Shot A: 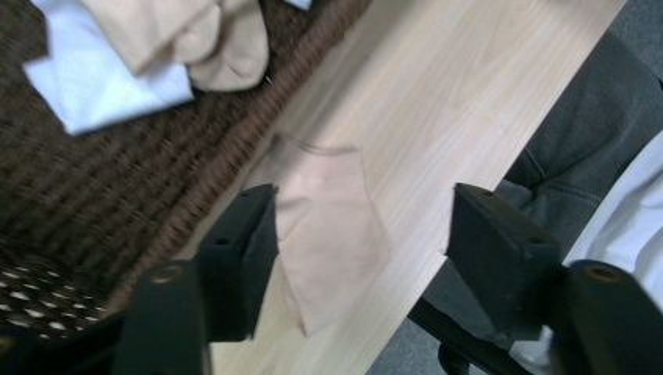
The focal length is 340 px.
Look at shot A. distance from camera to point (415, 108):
26.6 cm.
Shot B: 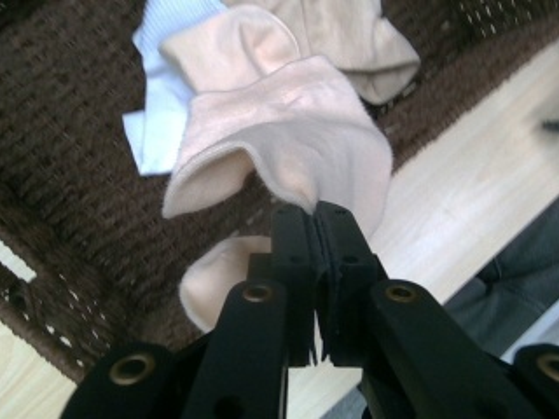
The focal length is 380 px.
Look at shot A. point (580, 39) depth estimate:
28.4 cm.
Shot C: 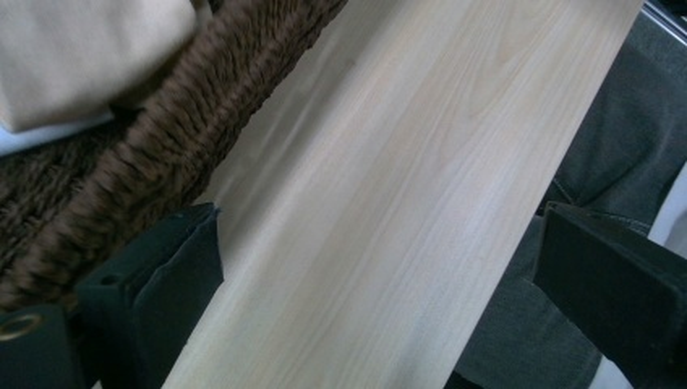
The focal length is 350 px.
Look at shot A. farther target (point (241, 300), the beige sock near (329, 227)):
The beige sock near (329, 227).
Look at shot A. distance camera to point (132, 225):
23.6 cm.
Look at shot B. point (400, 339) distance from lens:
6.0 cm.
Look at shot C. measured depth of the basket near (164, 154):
8.9 cm.
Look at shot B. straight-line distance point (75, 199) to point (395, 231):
27.7 cm.
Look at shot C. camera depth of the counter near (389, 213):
20.9 cm.
